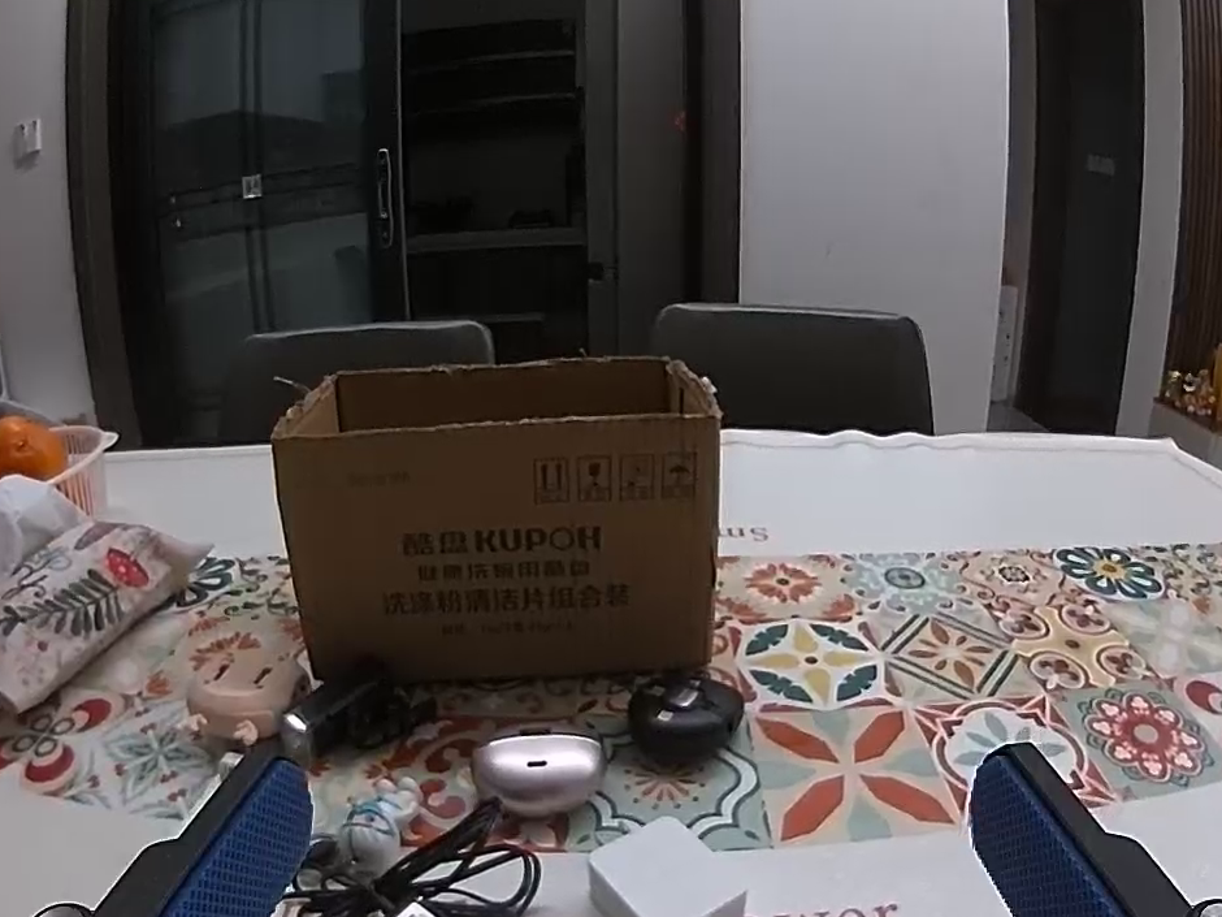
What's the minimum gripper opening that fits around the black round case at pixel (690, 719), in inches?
2.3in
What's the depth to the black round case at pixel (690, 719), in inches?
14.9in
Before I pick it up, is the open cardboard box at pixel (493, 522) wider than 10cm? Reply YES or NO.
YES
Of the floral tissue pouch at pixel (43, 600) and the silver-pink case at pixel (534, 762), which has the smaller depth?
the silver-pink case
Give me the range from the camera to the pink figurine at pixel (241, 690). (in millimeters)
373mm
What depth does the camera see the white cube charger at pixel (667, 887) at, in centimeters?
28.4cm
